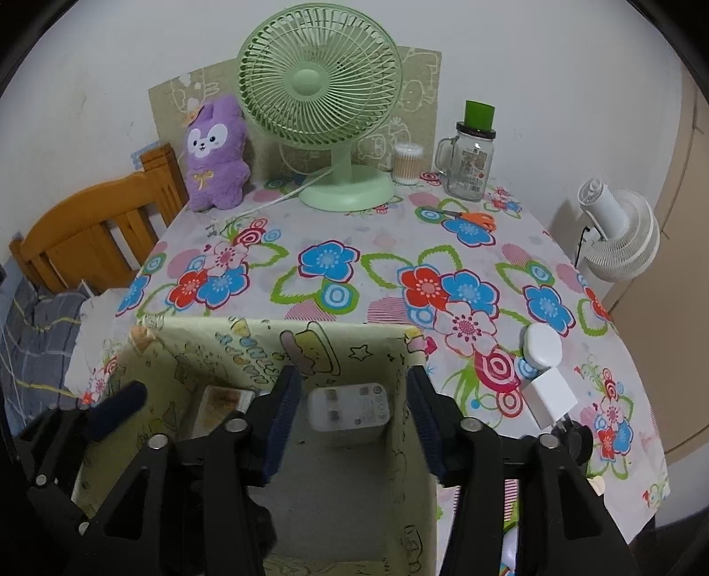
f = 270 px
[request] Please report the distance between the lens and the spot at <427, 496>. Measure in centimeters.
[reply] 8.9 cm
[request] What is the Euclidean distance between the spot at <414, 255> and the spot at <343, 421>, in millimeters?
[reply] 249 mm
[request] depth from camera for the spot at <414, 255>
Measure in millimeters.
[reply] 339 mm
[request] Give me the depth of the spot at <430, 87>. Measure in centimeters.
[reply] 39.8 cm
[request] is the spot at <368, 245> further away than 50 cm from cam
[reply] no
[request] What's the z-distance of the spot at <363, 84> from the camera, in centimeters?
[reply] 24.0 cm
